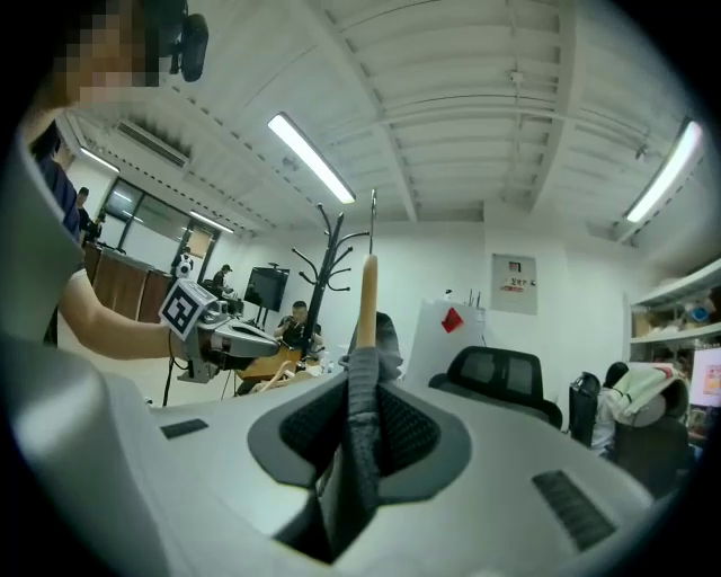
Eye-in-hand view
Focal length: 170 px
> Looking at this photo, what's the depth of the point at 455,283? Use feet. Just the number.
5.8
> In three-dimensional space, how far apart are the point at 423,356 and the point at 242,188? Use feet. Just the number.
12.5
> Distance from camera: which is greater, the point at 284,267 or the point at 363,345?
point at 284,267
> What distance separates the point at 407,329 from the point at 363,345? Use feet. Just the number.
6.3
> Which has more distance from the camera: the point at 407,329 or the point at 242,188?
point at 242,188
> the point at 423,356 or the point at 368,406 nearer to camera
point at 368,406
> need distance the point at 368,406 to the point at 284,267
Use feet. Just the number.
11.8
